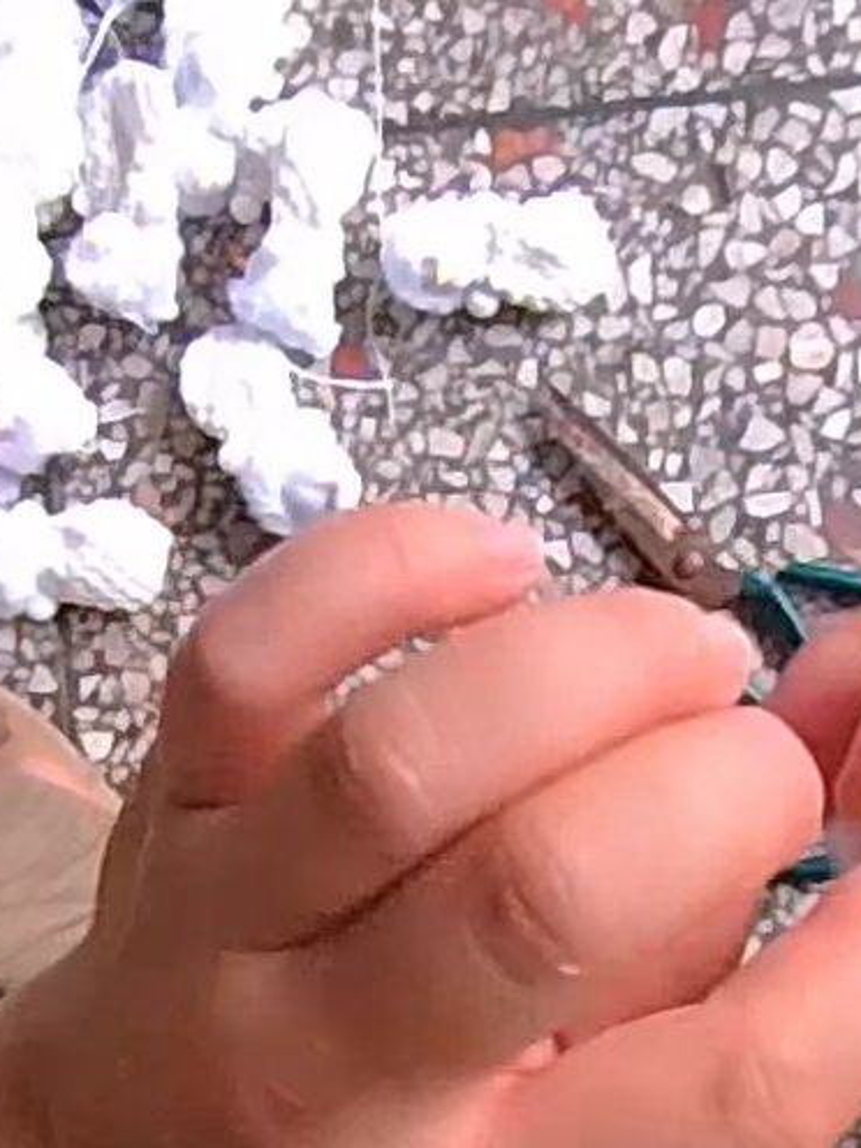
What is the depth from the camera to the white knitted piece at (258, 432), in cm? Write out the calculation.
Edge pixels: (208, 331), (321, 517)
Actual span across the view ~ 8.4 cm
Apparent span = sqrt((321 - 208)**2 + (517 - 331)**2) = 218 px
Focal length ~ 1520 px
Distance from the camera = focal length * actual span / apparent span = 1520 * 8.4 / 218 = 58.6 cm
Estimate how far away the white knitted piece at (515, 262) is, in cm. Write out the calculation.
Edge pixels: (380, 260), (615, 246)
Actual span across the view ~ 9.0 cm
Apparent span = sqrt((615 - 380)**2 + (260 - 246)**2) = 235 px
Distance from the camera = focal length * actual span / apparent span = 1520 * 9.0 / 235 = 58.2 cm
